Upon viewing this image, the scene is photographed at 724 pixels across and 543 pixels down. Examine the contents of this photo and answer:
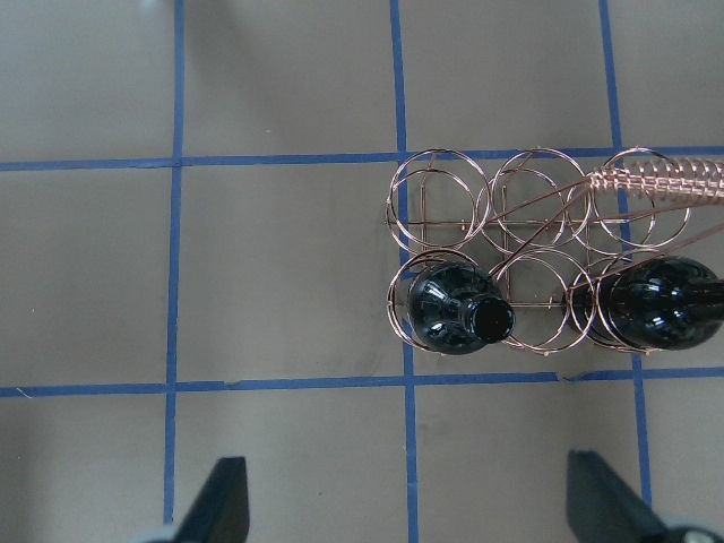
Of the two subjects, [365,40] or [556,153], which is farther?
[365,40]

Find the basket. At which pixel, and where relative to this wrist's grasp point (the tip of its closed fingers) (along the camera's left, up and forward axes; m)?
[668,180], offset (-0.126, 0.099, 0.078)

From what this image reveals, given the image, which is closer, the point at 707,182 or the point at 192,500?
the point at 707,182

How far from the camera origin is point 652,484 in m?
0.534

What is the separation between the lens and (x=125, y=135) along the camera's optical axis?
1.867 ft

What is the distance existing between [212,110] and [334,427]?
14.27 inches

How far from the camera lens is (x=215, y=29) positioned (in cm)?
58.3

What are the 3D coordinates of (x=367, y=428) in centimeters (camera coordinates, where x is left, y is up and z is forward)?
(-0.3, -16.0, 53.8)

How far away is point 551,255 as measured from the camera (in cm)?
55.8

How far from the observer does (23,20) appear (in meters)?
0.582

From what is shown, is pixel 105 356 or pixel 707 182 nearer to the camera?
pixel 707 182

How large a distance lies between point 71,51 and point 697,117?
69.5 centimetres

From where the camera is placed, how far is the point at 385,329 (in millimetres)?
549

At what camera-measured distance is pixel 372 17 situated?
0.586 m

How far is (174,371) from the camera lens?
54.3cm

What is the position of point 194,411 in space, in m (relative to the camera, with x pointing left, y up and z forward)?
(0.174, -0.143, 0.538)

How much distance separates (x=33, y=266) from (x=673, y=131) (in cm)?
70.5

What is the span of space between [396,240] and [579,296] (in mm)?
189
